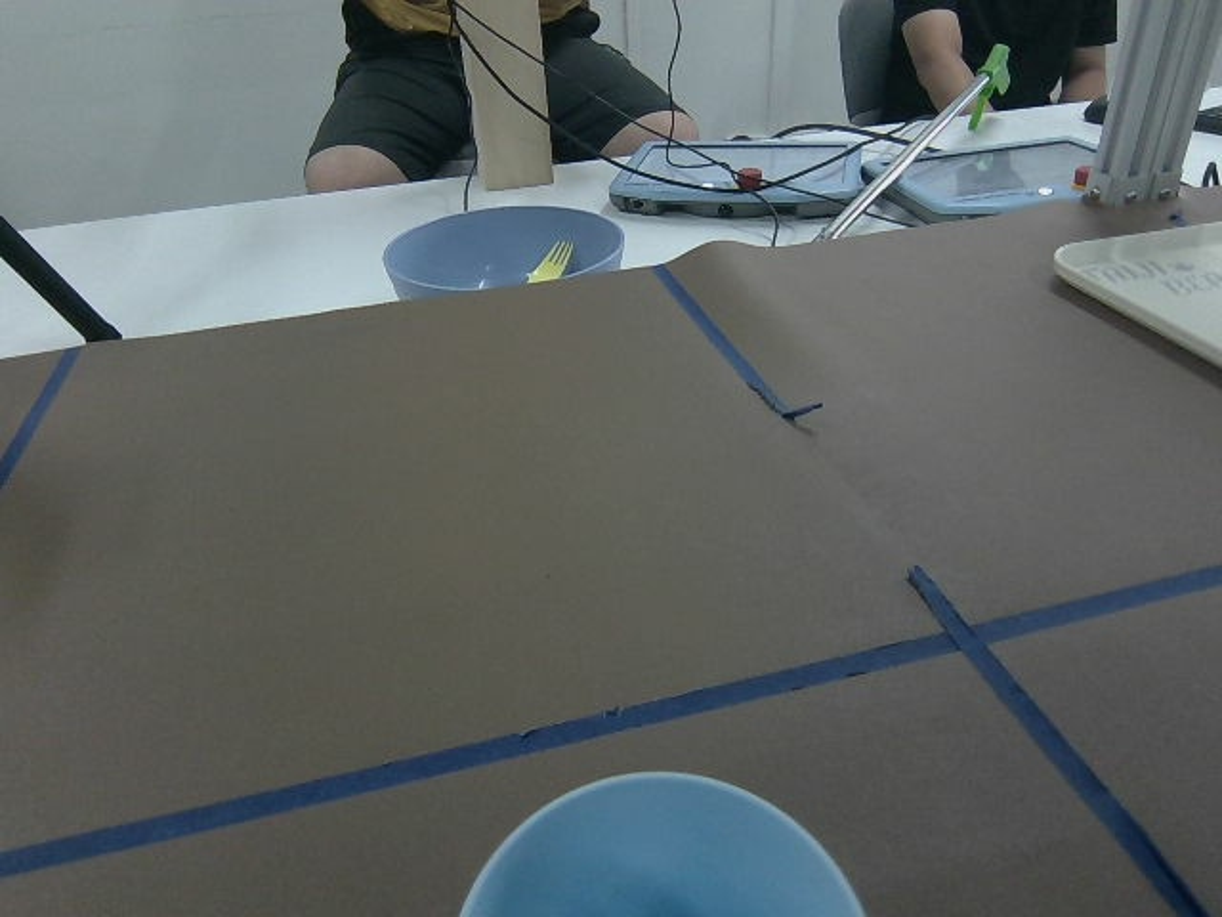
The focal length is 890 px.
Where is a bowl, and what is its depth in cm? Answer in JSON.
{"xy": [482, 249], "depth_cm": 79.5}
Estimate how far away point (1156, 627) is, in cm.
33.1
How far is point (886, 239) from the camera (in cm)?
67.8
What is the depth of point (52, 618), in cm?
36.6
